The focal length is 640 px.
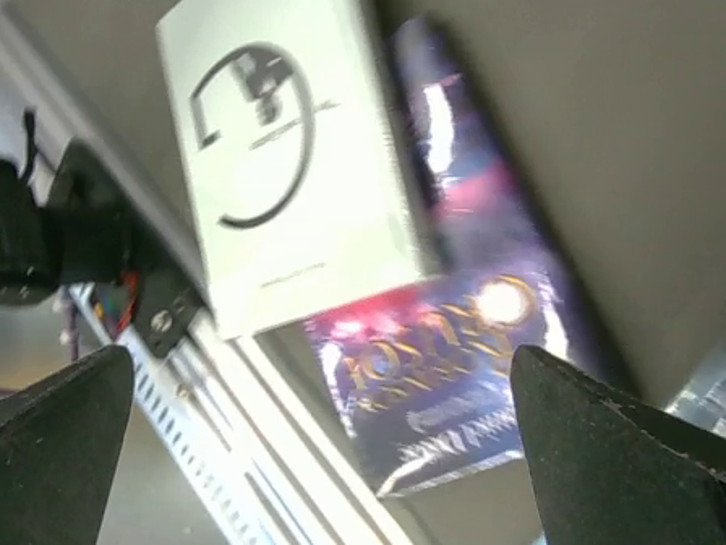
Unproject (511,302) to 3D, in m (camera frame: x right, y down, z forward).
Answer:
(0.069, 0.014, 0.299)

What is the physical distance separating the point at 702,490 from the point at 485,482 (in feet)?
0.894

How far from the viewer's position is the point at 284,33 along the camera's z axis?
1.128ft

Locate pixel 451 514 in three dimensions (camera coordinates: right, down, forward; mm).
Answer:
(48, 132, 347)

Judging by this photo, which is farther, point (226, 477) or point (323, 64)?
point (226, 477)

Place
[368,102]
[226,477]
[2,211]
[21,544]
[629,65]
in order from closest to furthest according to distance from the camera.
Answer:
[21,544]
[629,65]
[368,102]
[2,211]
[226,477]

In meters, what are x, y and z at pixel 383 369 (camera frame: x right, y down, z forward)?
(0.011, 0.052, 0.344)

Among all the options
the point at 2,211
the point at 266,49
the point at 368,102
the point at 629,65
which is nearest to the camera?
the point at 629,65

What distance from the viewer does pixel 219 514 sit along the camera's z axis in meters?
0.453

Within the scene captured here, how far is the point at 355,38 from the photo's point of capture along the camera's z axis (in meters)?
0.317

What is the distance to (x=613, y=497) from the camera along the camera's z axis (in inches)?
3.89

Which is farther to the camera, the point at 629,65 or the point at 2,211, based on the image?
the point at 2,211

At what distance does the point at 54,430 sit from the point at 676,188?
258 mm

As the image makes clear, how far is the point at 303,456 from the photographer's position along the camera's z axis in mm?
405

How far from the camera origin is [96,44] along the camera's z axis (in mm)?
509

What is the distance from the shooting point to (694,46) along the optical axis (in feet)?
0.874

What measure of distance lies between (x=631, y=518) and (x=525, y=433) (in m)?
0.048

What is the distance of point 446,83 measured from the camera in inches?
12.31

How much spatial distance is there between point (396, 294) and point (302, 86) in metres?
0.121

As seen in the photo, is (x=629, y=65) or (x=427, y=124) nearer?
(x=629, y=65)

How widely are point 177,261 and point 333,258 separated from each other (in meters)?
0.174

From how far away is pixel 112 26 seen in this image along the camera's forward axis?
19.46 inches

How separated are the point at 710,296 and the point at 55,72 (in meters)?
0.534
